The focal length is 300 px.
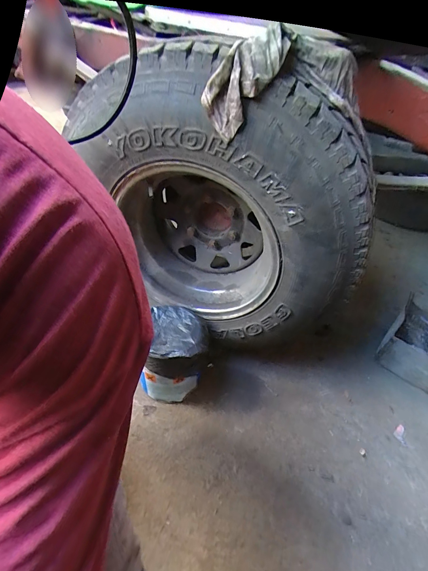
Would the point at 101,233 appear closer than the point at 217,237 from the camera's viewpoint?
Yes

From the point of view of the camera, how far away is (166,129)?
1.627 feet

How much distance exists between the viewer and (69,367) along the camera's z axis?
147 mm

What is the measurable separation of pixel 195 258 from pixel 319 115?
0.512 m

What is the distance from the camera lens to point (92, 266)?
0.151m

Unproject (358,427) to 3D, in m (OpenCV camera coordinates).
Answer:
(0.393, 0.386, 0.815)

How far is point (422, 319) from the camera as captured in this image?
108.2 centimetres

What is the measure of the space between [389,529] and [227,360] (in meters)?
0.528

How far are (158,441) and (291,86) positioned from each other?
77.5cm

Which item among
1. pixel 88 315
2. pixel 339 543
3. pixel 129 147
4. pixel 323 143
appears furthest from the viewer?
pixel 339 543

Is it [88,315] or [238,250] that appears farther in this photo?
[238,250]

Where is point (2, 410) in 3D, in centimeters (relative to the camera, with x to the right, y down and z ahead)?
(-10.4, 6.1, 14.7)

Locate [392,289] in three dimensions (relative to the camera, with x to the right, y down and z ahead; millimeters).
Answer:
(750, 16, 1258)

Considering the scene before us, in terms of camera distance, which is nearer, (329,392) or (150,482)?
(150,482)

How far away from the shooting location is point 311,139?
47.2 centimetres

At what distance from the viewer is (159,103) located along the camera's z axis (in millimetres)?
480

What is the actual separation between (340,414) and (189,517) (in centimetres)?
47.0

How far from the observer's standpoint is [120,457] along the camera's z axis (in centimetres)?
22.7

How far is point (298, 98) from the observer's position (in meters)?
0.450

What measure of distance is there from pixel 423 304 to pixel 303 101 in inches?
44.36

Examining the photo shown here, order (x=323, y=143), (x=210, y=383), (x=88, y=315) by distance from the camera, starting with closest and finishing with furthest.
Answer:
(x=88, y=315) < (x=323, y=143) < (x=210, y=383)

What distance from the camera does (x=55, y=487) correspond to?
168 millimetres

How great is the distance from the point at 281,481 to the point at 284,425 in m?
0.129
